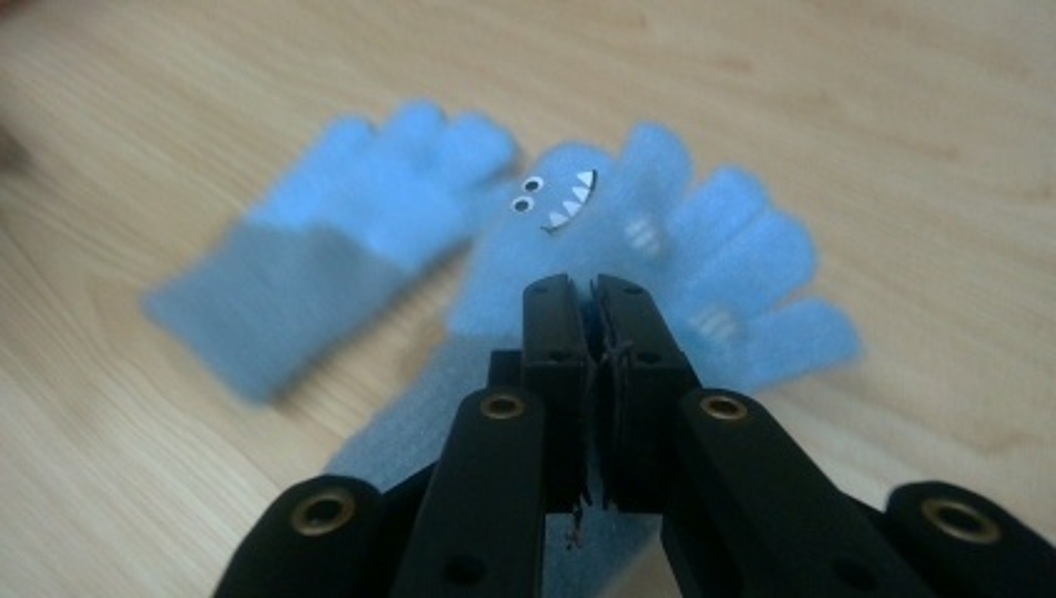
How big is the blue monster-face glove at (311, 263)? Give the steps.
Physical size ≈ 13.1 cm
Opposite edges: (205, 362), (473, 113)
Size in pixels = √((473 − 205)² + (362 − 113)²) = 366 px
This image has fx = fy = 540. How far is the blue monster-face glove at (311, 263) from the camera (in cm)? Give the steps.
Distance from the camera = focal length × physical size ÷ size in pixels = 540 × 13.1 ÷ 366 = 19.3 cm
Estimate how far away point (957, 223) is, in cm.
19.2
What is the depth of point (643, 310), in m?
0.093
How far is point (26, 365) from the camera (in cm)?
17.9
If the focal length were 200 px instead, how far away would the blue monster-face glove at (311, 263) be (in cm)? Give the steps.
Distance from the camera = focal length × physical size ÷ size in pixels = 200 × 13.1 ÷ 366 = 7.2 cm
